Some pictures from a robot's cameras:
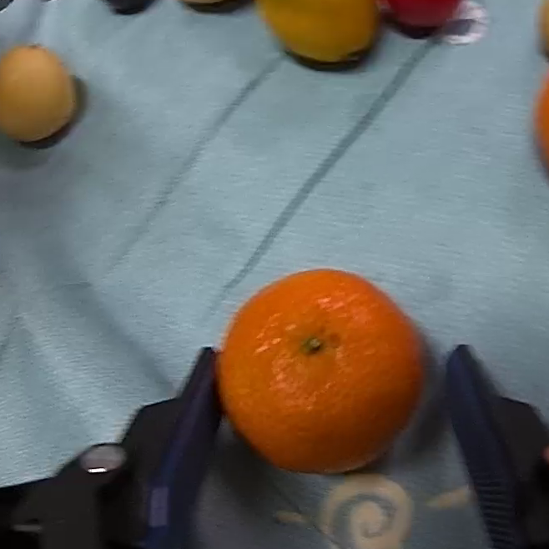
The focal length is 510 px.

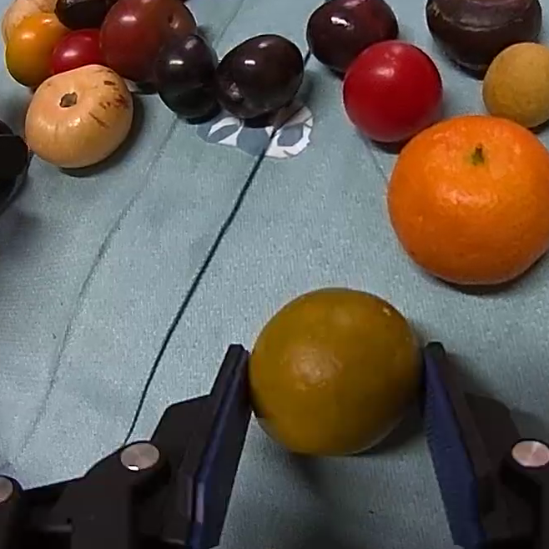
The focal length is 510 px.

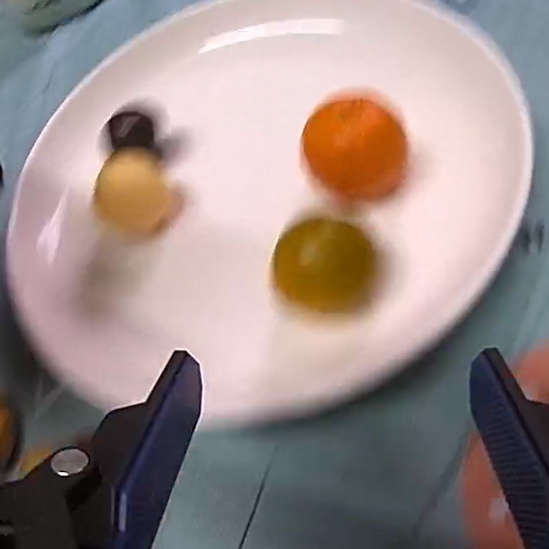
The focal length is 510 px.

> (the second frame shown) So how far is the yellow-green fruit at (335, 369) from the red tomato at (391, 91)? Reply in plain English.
Close to 8.1 cm.
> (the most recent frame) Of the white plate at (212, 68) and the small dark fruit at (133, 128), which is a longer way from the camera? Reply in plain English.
It would be the white plate.
